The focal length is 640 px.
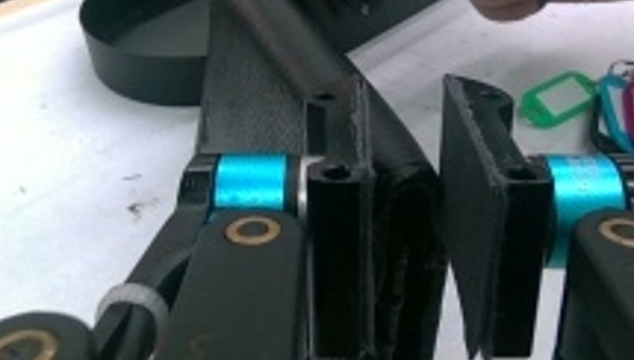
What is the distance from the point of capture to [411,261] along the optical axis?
102mm

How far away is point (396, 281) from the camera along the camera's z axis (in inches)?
3.97

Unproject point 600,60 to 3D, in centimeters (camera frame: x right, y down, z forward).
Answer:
(15.7, -6.6, 34.2)

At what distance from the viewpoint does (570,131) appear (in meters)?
0.297

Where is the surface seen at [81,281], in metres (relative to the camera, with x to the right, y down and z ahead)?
(-0.089, 0.038, 0.252)

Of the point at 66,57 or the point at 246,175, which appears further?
the point at 66,57

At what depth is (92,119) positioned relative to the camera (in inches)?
13.30

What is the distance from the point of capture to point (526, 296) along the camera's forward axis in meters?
0.083

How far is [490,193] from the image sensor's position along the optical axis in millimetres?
80

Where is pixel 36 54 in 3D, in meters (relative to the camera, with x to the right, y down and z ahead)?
(-0.173, -0.078, 0.399)

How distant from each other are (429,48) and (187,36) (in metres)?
0.150

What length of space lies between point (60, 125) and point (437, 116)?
193mm

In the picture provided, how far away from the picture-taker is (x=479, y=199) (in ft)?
0.277

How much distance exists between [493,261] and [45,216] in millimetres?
244

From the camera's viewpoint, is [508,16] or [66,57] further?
[66,57]

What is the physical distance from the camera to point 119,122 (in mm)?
334

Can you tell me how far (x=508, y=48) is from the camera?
35.9 cm

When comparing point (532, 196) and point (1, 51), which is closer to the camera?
point (532, 196)

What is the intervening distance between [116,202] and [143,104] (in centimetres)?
7.6

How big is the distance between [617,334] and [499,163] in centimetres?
2.7

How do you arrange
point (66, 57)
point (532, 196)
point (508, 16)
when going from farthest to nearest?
1. point (66, 57)
2. point (508, 16)
3. point (532, 196)

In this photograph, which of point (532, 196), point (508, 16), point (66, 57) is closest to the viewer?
point (532, 196)

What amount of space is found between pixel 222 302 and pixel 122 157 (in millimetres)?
262
